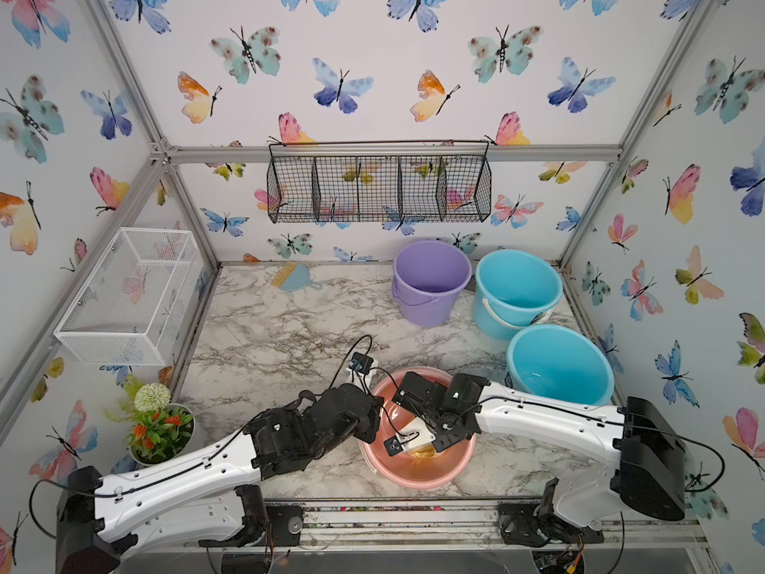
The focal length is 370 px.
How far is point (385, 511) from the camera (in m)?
0.78
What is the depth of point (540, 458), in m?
0.84
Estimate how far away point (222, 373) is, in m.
0.98
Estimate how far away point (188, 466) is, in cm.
46.0
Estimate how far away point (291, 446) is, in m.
0.50
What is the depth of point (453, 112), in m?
0.89
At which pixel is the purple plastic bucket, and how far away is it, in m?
(427, 290), 0.928 m
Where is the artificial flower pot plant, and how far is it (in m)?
(160, 425), 0.718 m
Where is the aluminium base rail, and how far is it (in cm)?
(423, 524), 76.8 cm
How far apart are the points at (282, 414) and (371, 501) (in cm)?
40.1
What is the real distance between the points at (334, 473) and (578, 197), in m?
0.99
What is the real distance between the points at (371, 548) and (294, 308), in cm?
64.6
